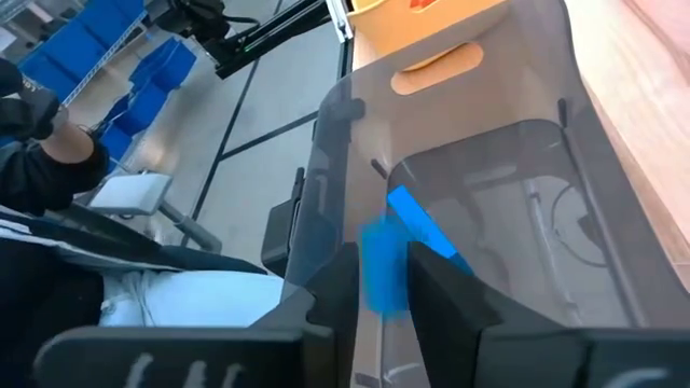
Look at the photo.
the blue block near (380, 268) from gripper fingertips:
0.5 in
